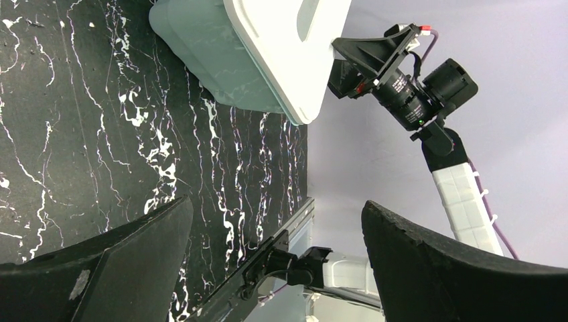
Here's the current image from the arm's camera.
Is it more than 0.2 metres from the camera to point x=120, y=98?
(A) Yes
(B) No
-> (A)
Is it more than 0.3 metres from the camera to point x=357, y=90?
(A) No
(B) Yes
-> (B)
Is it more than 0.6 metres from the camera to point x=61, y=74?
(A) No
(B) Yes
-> (A)
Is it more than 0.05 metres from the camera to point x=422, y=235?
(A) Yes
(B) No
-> (A)
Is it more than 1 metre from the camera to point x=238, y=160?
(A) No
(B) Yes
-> (A)
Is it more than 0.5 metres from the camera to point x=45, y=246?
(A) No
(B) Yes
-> (A)
